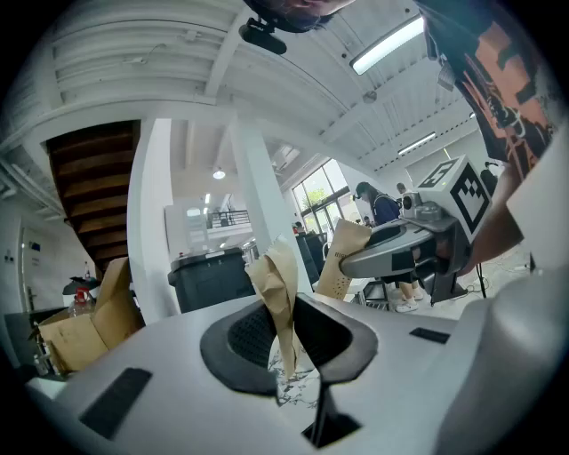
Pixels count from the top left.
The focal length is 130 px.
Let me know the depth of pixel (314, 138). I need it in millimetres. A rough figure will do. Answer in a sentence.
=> Pixel (314, 138) lies at roughly 2013 millimetres from the camera.
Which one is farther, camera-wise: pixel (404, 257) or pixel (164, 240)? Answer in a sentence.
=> Comparing pixel (404, 257) with pixel (164, 240), the object at greater depth is pixel (164, 240).
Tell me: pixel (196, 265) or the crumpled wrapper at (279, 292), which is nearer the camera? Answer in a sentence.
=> Of pixel (196, 265) and the crumpled wrapper at (279, 292), nearest the camera position is the crumpled wrapper at (279, 292).
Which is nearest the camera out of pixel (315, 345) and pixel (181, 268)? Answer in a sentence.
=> Of pixel (315, 345) and pixel (181, 268), nearest the camera position is pixel (315, 345).
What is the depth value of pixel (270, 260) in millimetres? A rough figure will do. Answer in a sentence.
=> The estimated depth of pixel (270, 260) from the camera is 90 millimetres.
